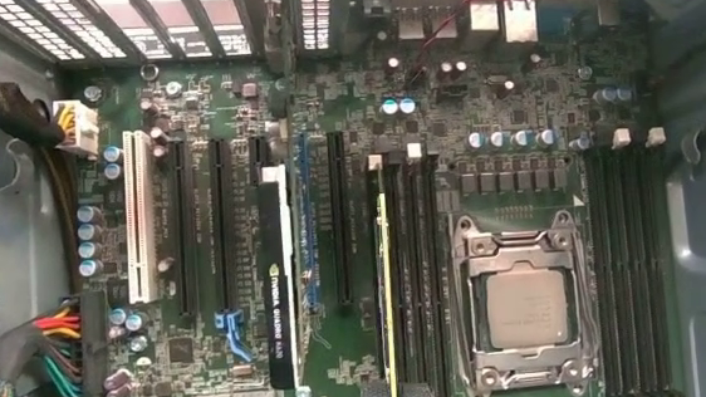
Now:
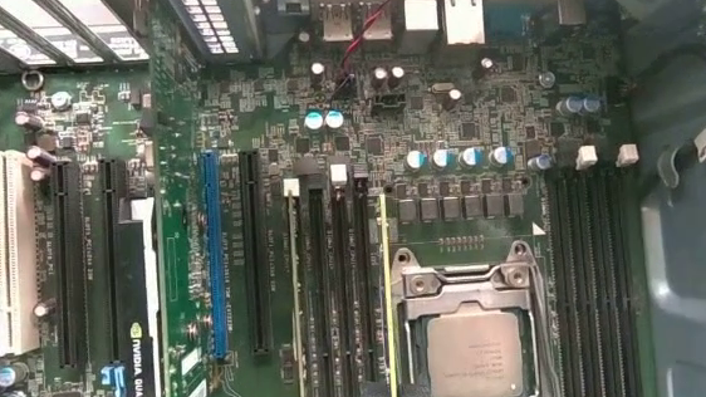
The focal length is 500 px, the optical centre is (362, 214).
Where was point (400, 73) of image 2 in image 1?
[463, 67]
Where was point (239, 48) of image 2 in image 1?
[329, 44]
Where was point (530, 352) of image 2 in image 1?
[573, 305]
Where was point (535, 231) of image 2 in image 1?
[576, 203]
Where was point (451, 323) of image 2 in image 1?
[506, 279]
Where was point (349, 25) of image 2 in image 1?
[421, 26]
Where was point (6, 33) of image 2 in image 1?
[145, 31]
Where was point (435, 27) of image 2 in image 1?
[495, 27]
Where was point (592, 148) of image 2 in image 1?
[626, 131]
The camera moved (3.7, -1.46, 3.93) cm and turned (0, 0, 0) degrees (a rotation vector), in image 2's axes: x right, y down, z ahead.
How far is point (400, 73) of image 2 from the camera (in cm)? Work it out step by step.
Match in image 1: (463, 67)
Lens distortion: small
Corrected for the turn = (463, 67) rotated by (0, 0, 0) degrees = (463, 67)
Shift in x = 463 - 400 = 63 px
Pixels from centre = 463 - 362 = 101 px
Depth = (focal length · move right - pixels from centre · move ahead) / shift = (500 · 3.7 - 101 · 3.93) / 63 = (1850 - 396.93) / 63 = 1453.07 / 63 = 23.1 cm
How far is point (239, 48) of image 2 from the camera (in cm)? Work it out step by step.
Match in image 1: (329, 44)
Lens distortion: small
Corrected for the turn = (329, 44) rotated by (0, 0, 0) degrees = (329, 44)
Shift in x = 329 - 239 = 90 px
Pixels from centre = 329 - 362 = -33 px
Depth = (focal length · move right - pixels from centre · move ahead) / shift = (500 · 3.7 - (-33) · 3.93) / 90 = (1850 - (-129.69)) / 90 = 1979.69 / 90 = 22.0 cm
